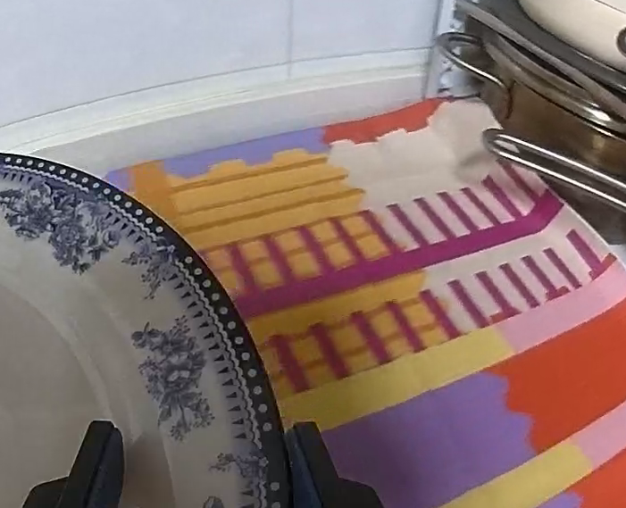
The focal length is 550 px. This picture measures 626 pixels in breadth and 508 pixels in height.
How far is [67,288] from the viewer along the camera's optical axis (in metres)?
0.136

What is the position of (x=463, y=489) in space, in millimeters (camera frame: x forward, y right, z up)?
(253, 80, -115)

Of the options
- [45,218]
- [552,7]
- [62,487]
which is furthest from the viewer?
[552,7]

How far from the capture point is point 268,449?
11.1 cm

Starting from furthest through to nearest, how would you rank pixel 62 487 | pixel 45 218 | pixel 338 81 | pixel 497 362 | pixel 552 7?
pixel 338 81, pixel 552 7, pixel 497 362, pixel 45 218, pixel 62 487

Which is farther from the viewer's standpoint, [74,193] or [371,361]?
[371,361]

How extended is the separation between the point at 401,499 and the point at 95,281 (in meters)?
0.188

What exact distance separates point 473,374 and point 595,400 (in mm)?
84

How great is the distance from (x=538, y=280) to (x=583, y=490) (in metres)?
0.152

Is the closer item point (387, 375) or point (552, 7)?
point (387, 375)

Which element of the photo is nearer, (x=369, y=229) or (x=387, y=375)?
(x=387, y=375)

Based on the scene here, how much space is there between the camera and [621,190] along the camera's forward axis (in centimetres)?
34.5

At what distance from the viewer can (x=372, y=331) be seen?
0.319 metres

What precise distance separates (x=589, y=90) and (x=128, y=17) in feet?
1.028

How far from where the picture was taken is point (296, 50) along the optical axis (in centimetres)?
41.7

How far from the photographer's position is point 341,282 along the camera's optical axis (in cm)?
34.3

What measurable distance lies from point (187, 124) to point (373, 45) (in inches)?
6.91

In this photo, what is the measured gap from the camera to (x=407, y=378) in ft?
0.978

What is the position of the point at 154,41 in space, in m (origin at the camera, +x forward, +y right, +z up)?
(0.358, -0.106, 0.153)

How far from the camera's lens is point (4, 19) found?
0.957 ft

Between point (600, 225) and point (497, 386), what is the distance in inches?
6.68

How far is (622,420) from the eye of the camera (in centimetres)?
28.8

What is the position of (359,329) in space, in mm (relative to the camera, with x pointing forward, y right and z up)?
(319, 28, -44)
